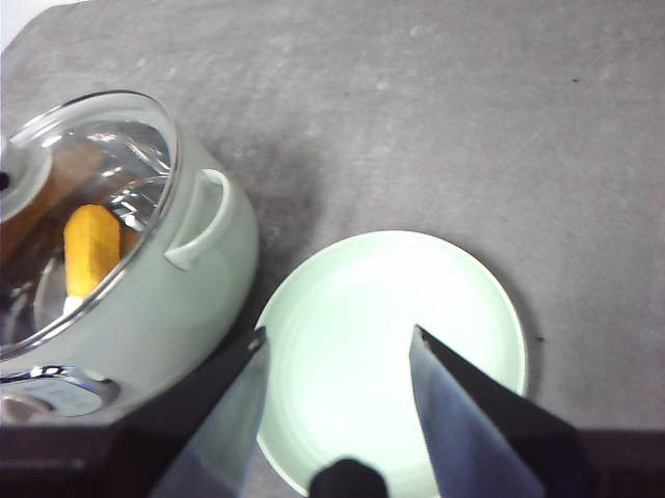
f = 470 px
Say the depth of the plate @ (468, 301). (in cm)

33.9 cm

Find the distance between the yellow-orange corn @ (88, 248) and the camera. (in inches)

15.5 in

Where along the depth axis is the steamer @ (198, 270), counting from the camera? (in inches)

13.2 in

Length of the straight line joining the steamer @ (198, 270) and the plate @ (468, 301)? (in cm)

19.5 cm

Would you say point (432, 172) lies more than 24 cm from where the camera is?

yes

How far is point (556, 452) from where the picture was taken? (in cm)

6.2 cm

